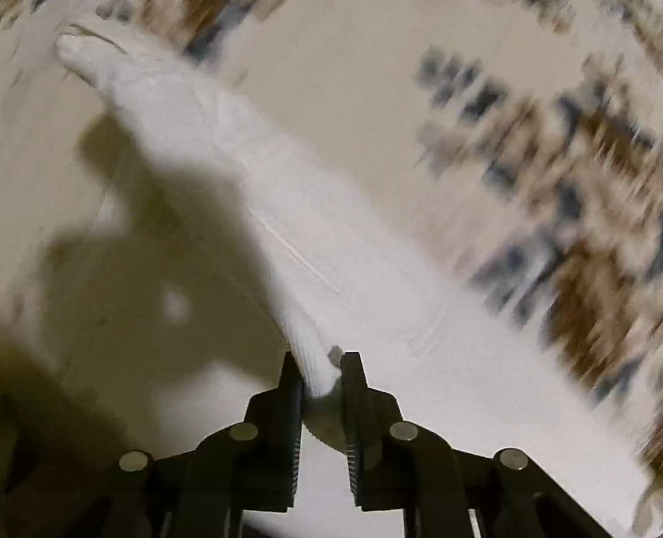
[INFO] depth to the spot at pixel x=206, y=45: 24.4 cm.
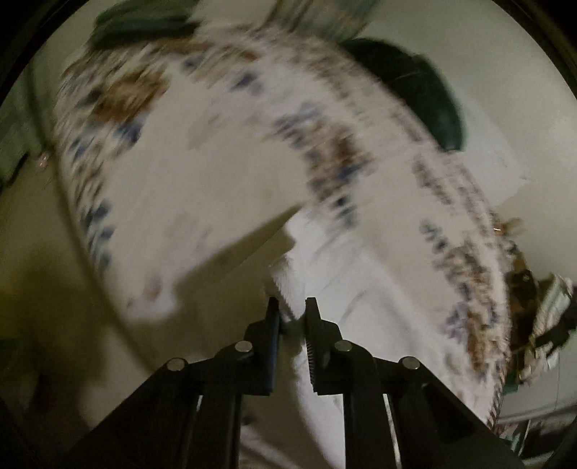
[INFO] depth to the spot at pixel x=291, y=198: 26.5 cm.
